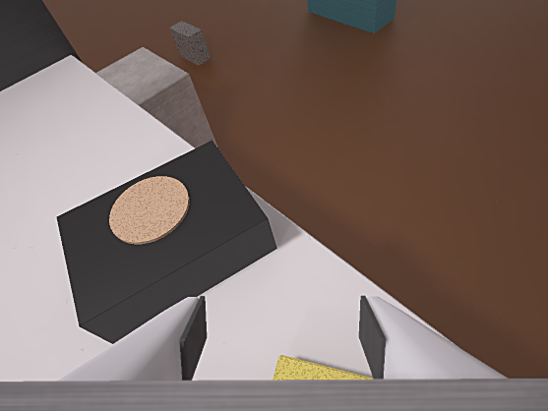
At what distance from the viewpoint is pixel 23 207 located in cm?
51.2

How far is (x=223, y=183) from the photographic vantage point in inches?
15.49

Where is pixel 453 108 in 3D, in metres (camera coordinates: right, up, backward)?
(0.938, 0.507, -1.794)

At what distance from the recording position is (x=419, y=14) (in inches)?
93.38

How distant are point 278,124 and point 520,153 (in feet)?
3.867

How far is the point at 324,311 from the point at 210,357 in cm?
12.1

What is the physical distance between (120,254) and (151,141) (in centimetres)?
25.0

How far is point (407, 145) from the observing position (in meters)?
1.697

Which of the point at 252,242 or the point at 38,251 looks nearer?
the point at 252,242

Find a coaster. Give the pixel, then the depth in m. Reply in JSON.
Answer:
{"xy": [149, 209], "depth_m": 0.382}

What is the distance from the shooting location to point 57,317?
403 millimetres

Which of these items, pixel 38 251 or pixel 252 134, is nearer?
pixel 38 251

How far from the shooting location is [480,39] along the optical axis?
2101 mm

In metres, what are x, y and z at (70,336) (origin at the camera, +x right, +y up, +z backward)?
(-0.216, -0.140, -0.387)

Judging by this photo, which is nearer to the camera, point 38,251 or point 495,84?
point 38,251

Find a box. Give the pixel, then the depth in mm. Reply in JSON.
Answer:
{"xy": [166, 264], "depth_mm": 344}

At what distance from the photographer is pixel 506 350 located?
1.127 m

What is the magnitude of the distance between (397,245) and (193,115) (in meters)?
1.074

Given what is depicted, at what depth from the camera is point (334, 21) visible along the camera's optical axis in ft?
8.143
